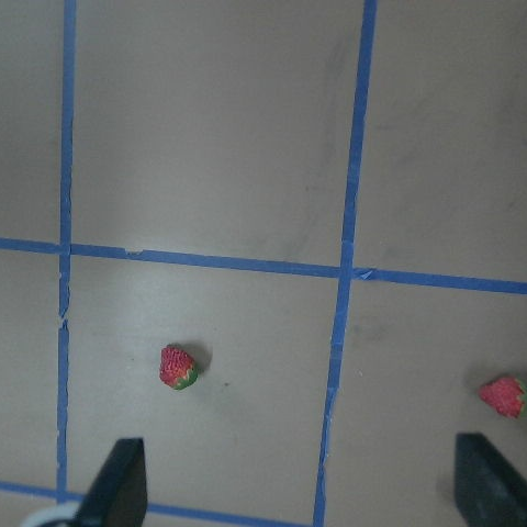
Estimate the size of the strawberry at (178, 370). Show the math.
Actual size: about 3.3 cm
Opposite edges: (176, 389), (181, 350)
Size in pixels = sqrt((181 - 176)^2 + (389 - 350)^2) = 39 px
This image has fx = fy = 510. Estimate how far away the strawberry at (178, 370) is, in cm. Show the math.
Depth = focal length * actual size / size in pixels = 510 * 3.3 / 39 = 43.2 cm
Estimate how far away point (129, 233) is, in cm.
44.0
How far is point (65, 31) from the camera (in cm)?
42.0
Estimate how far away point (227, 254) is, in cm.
43.3
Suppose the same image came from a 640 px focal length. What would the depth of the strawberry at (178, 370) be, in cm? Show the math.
Depth = focal length * actual size / size in pixels = 640 * 3.3 / 39 = 54.2 cm
